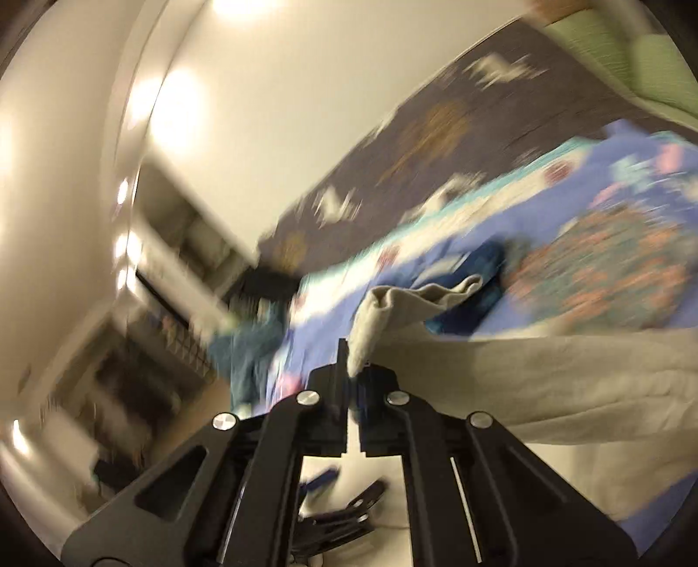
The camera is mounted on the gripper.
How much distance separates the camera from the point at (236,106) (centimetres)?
about 123.7cm
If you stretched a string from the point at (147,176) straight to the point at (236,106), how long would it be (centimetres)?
about 183.3cm
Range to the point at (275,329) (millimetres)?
about 1052mm
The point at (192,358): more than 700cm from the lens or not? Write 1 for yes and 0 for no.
0
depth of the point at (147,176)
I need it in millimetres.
about 2190mm
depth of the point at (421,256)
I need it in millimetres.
about 675mm
